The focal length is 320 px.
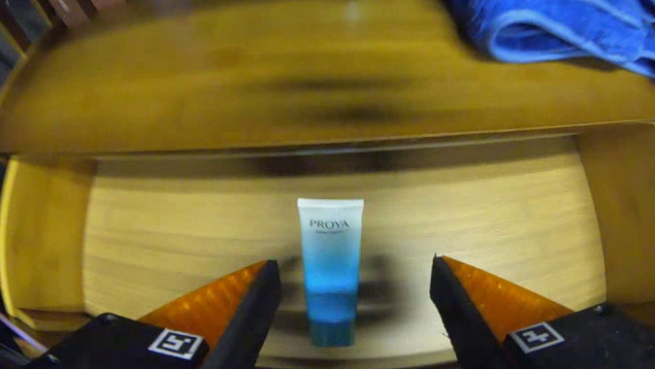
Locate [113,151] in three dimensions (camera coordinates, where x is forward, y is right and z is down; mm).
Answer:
(142, -116, -14)

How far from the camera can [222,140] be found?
5.48 inches

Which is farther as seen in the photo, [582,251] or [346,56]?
[582,251]

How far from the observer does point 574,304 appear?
7.39 inches

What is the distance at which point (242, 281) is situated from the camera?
0.418 feet

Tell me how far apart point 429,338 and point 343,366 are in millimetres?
66

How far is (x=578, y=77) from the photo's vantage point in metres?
0.135

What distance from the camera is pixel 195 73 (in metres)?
0.158

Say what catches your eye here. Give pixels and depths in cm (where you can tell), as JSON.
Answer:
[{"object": "blue-and-white tube", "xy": [330, 269]}, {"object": "countertop", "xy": [309, 66], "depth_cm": 15.2}, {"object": "wooden drawer", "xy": [46, 231]}]

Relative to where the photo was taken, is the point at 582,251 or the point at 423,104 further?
the point at 582,251

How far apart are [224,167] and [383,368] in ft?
0.722

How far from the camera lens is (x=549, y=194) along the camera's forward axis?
0.221m

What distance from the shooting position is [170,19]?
0.183 m

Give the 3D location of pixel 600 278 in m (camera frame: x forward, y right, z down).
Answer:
(0.190, 0.232, 0.110)

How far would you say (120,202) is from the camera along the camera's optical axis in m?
0.255

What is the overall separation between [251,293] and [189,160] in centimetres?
18.3

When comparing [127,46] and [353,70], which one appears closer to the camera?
[353,70]

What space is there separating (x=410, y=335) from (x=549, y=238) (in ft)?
0.456
